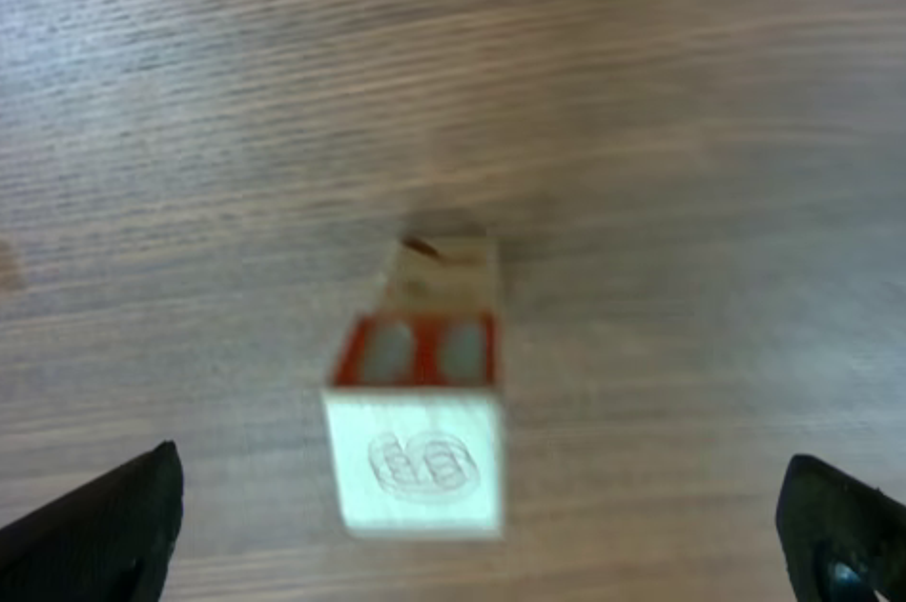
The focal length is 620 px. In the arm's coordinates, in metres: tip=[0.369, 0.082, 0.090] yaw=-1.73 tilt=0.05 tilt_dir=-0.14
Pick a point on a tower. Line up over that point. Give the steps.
Tower: at (420, 401)
Going straight down, the gripper lands at: (480, 437)
Error right in the picture: about -0.010 m
Error up in the picture: about 0.006 m
Picture right, in the arm's axes = (cos(yaw), sin(yaw)) = (cos(-1.73), sin(-1.73)) = (-0.159, -0.987)
Picture up, in the arm's axes = (-sin(yaw), cos(yaw)) = (0.987, -0.159)
Move = error right * picture right + error up * picture up = -0.010 * (-0.159, -0.987) + 0.006 * (0.987, -0.159) = (0.008, 0.009) m
Target = tip + move = (0.369, 0.082) + (0.008, 0.009) = (0.377, 0.091) m
Length of the move = sqrt(0.008^2 + 0.009^2) = 0.012 m
Lined up already (within 0.02 m)? 0.012 < 0.02, so yes
